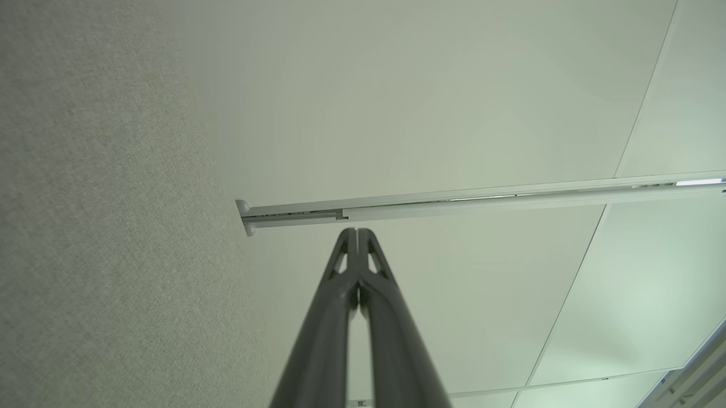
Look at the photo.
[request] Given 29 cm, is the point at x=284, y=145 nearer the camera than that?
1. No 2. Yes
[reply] 1.
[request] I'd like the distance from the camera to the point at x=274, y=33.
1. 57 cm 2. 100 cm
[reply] 1.
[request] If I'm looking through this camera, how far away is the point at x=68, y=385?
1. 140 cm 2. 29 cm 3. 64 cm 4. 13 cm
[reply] 4.
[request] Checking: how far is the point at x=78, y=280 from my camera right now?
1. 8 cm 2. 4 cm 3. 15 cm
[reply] 3.
